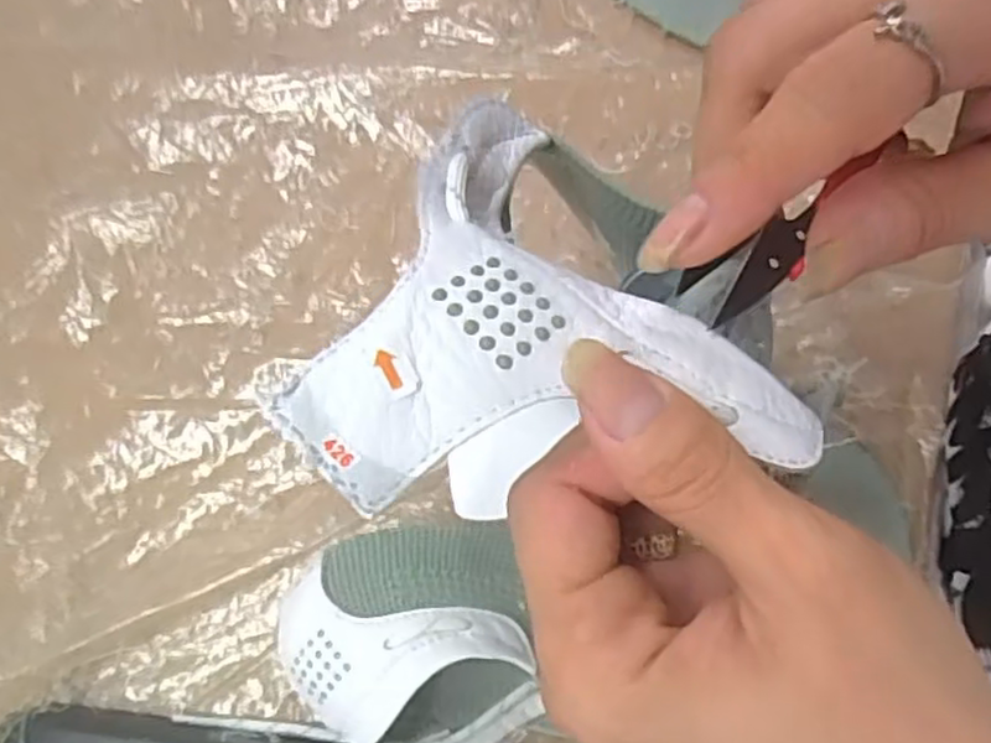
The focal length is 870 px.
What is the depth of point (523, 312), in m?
0.15
